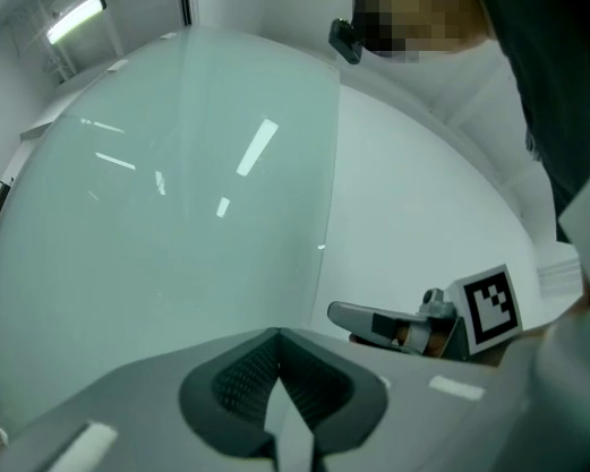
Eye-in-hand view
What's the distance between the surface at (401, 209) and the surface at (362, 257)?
Taking depth into account, the surface at (401, 209) and the surface at (362, 257) are 28 cm apart.

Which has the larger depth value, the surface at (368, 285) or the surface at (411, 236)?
Seen from the camera, of the surface at (368, 285) and the surface at (411, 236) the further one is the surface at (411, 236).

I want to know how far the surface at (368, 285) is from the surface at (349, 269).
Going straight from the surface at (368, 285) to the surface at (349, 269) covers 8 cm.

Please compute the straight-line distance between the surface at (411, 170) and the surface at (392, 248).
A string stretched from the surface at (411, 170) to the surface at (392, 248) would measure 46 cm.

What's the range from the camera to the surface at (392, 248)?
Along the camera's viewing axis, the surface at (392, 248) is 53 cm out.

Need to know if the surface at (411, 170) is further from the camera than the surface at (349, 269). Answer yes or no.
Yes

